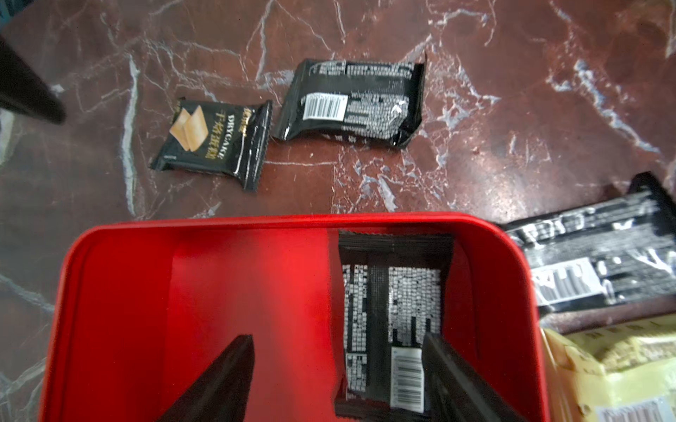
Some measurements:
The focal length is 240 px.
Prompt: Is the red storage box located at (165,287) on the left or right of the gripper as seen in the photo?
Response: Left.

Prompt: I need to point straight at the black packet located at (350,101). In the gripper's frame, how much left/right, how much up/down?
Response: Right 0.3in, up 3.1in.

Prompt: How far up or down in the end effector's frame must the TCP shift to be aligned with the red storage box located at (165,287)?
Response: Down 0.9in.

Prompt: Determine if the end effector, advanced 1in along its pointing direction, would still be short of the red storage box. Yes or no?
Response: Yes.

